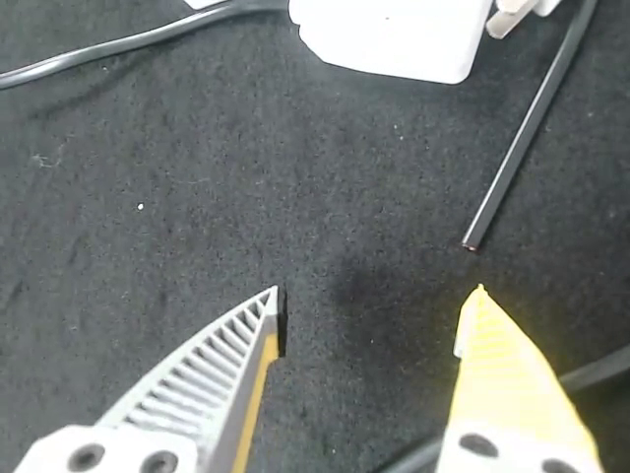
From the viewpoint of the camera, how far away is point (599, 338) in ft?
0.379

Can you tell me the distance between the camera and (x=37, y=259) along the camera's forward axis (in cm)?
17.9

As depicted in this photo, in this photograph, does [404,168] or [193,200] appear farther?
[193,200]

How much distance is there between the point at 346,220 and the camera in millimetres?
140

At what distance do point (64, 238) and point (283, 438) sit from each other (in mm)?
112

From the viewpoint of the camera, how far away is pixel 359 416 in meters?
0.133

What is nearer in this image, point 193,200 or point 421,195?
point 421,195

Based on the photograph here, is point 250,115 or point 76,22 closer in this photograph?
point 250,115

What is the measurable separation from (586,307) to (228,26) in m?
0.144

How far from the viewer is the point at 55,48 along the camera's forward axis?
0.187 metres

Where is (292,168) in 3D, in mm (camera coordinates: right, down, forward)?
(-4, -21, 147)

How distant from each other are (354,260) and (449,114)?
0.052m

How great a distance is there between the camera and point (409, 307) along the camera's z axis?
13.1 centimetres

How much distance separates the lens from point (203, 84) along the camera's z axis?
6.37 inches

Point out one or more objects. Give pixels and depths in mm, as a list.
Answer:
- white socket block [394,33]: 120 mm

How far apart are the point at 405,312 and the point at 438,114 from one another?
0.196ft

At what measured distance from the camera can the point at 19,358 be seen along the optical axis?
0.580 feet

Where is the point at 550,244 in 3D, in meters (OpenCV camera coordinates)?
(0.066, 0.004, 0.121)
